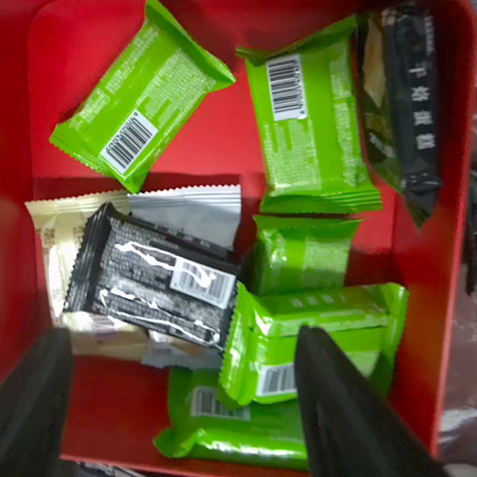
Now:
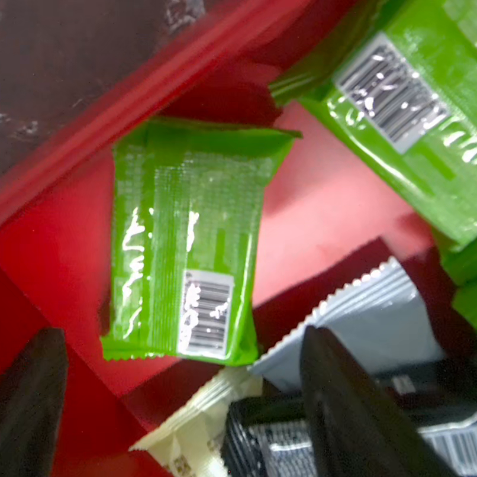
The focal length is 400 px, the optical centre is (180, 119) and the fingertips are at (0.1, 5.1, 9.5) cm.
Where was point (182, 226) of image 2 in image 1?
[150, 83]
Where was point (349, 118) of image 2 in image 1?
[262, 86]
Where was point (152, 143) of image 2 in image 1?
[165, 31]
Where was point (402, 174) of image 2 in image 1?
[269, 131]
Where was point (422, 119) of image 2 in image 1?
[293, 110]
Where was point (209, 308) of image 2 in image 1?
[133, 140]
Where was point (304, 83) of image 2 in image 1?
[253, 54]
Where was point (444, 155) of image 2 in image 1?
[292, 135]
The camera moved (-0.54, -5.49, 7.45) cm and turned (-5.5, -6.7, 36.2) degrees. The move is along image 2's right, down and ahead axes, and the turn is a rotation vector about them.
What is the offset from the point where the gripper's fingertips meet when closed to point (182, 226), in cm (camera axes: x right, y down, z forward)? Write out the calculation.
In image 1: (150, 83)
Lens distortion: small
Without the rotation = (150, 83) rotated by (5.5, 6.7, -36.2) degrees = (166, 57)
Disparity in y = 57 - 226 = -169 px
Pixels from centre = 57 - 119 = -62 px
Depth = (focal length × move down - pixels from centre × move ahead) / disparity = (400 × (-5.49) - (-62) × 7.45) / (-169) = (-2196 - (-461.9)) / (-169) = -1734.1 / (-169) = 10.3 cm
Right of the camera ≈ 0.0 cm
Down from the camera ≈ 2.6 cm
From the fingertips = (right, down, depth) - fingertips = (0.0, 2.6, 10.3) - (0.1, 5.1, 9.5) = (-0.1, -2.5, 0.8) cm
Between the fingers? no
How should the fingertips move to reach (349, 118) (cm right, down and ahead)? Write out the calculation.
In image 1: (262, 86)
Lens distortion: small
Without the rotation = (262, 86) rotated by (5.5, 6.7, -36.2) degrees = (261, -11)
Disparity in y = -11 - 118 = -129 px
Pixels from centre = -11 - 119 = -130 px
Depth = (focal length × move down - pixels from centre × move ahead) / disparity = (400 × (-5.49) - (-130) × 7.45) / (-129) = (-2196 - (-968.5)) / (-129) = -1227.5 / (-129) = 9.5 cm
Right of the camera = (x - centre x) × depth / focal length = (349 - 180) × 9.5 / 400 = 4.0 cm
Down from the camera = (y - centre y) × depth / focal length = (118 - 119) × 9.5 / 400 = 0.0 cm
From the fingertips = (right, down, depth) - fingertips = (4.0, 0.0, 9.5) - (0.1, 5.1, 9.5) = (3.9, -5.1, 0.0) cm
Between the fingers? no
